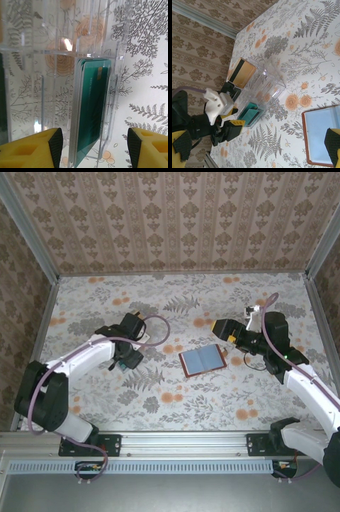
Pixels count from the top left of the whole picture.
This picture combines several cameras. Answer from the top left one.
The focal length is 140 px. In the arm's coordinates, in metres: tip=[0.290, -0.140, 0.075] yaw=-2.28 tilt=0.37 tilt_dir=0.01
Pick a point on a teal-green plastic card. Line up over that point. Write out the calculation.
Teal-green plastic card: at (91, 105)
Spot straight below the gripper: (107, 106)
Error right in the picture: about -0.009 m
Error up in the picture: about 0.012 m
Picture right, in the arm's axes = (cos(yaw), sin(yaw)) = (cos(-2.28), sin(-2.28)) = (-0.651, -0.759)
Picture up, in the arm's axes = (-sin(yaw), cos(yaw)) = (0.759, -0.651)
Move = error right * picture right + error up * picture up = -0.009 * (-0.651, -0.759) + 0.012 * (0.759, -0.651) = (0.015, -0.001) m
Target = tip + move = (0.290, -0.140) + (0.015, -0.001) = (0.305, -0.141) m
Distance to move = sqrt(0.015^2 + (-0.001)^2) = 0.015 m
Lined up to begin with (within 0.02 m)? 0.015 < 0.02, so yes
